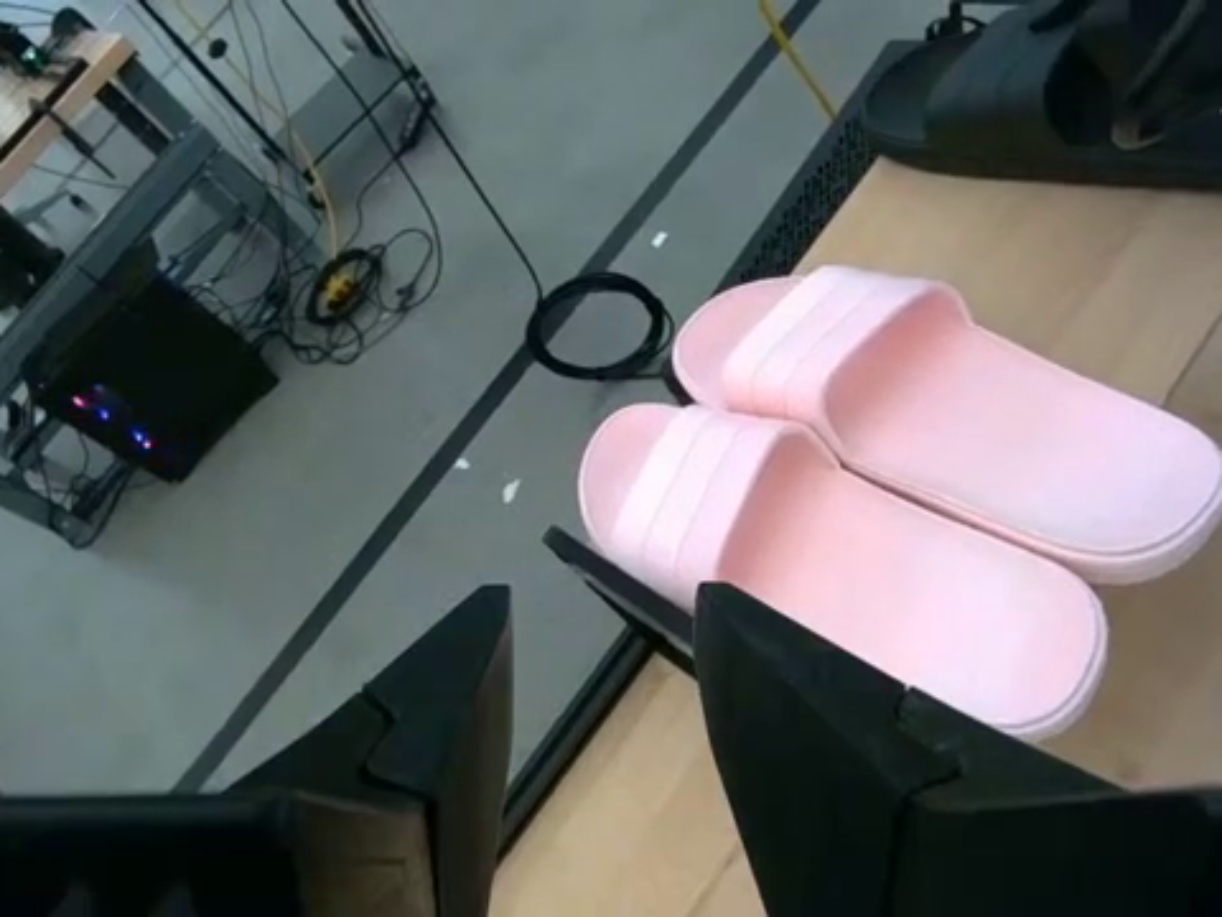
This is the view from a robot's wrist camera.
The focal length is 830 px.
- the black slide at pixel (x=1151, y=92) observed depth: 12.8 inches
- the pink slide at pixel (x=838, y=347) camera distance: 14.6 inches
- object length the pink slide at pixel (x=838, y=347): 9.4 inches
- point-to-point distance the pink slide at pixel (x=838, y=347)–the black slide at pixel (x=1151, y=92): 6.0 inches
